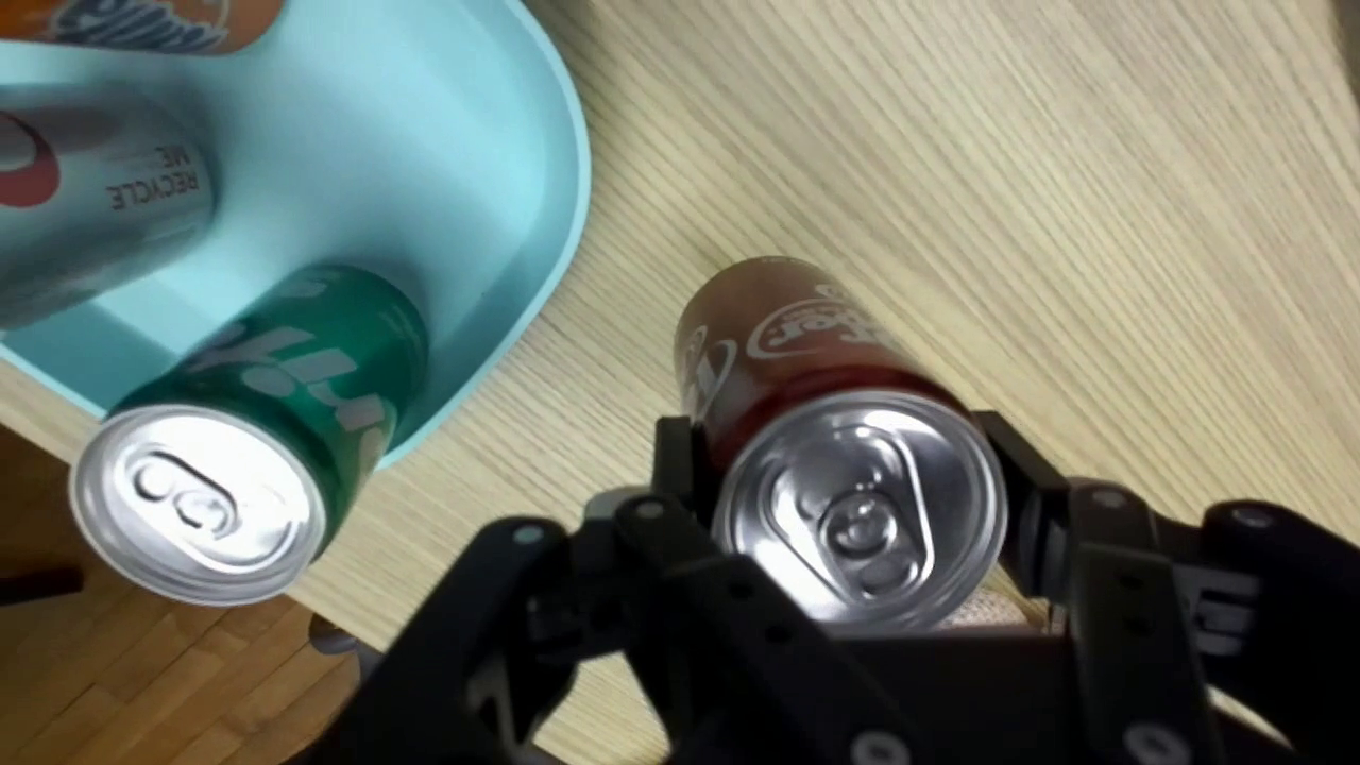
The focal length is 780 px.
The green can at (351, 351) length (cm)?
Around 11.7 cm long.

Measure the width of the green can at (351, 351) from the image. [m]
The green can at (351, 351): about 0.053 m.

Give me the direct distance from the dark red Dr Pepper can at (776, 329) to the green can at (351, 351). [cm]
My estimate is 12.8 cm.

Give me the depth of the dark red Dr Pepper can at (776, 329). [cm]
Close to 16.7 cm.

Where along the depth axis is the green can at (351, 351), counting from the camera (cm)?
The green can at (351, 351) sits about 22.3 cm away.

